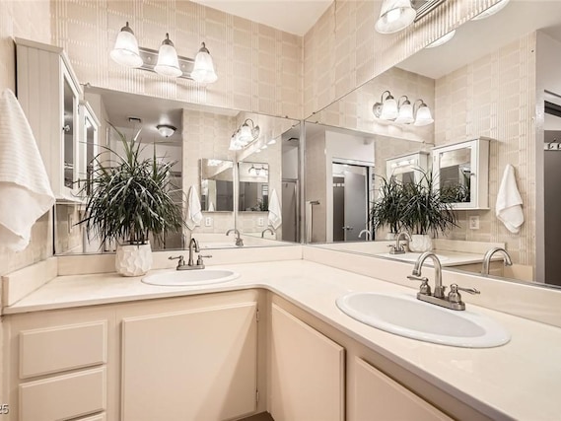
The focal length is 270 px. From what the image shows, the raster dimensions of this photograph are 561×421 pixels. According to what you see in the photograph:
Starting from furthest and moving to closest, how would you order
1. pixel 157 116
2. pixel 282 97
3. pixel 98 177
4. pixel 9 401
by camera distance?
1. pixel 282 97
2. pixel 157 116
3. pixel 98 177
4. pixel 9 401

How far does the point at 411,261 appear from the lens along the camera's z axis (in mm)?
1324

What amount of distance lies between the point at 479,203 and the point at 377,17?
1.30 metres

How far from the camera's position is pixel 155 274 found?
1.50 metres

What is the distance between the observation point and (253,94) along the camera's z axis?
2.14 meters

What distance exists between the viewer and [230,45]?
2055 mm

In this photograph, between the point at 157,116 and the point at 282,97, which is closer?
the point at 157,116

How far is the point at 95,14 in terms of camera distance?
5.30 ft

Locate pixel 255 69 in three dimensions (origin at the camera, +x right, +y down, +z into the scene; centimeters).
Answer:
(-20, -111, 215)

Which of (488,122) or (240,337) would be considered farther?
(240,337)

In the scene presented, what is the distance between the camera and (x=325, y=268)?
1779 millimetres

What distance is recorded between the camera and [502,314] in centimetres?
98

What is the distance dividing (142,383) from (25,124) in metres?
1.09

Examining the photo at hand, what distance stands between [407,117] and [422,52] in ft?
1.00

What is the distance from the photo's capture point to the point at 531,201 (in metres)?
0.96

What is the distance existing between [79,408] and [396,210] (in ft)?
5.45

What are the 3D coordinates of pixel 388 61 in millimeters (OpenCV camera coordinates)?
(622, -860, 1612)

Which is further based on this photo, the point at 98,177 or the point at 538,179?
the point at 98,177

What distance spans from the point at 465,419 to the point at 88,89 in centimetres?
219

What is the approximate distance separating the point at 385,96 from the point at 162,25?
60.6 inches

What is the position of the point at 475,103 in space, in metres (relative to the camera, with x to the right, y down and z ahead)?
(0.77, -0.42, 1.12)

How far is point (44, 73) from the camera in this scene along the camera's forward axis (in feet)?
3.62

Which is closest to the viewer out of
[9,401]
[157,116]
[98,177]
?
[9,401]
